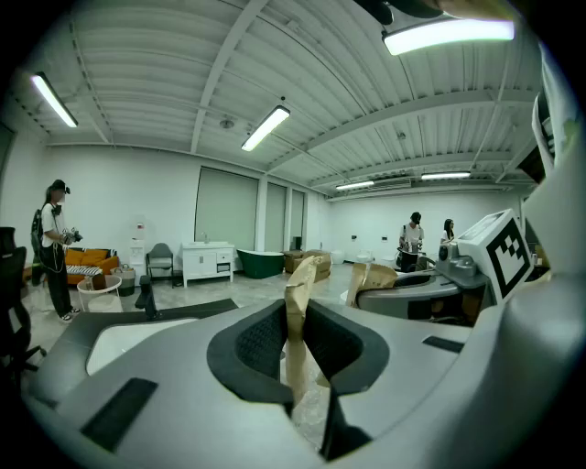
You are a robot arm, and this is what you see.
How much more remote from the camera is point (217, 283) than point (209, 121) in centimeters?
91 cm

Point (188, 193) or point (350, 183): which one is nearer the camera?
Point (188, 193)

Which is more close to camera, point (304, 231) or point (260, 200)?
Point (260, 200)

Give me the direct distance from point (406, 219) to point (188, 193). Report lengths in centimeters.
660 cm

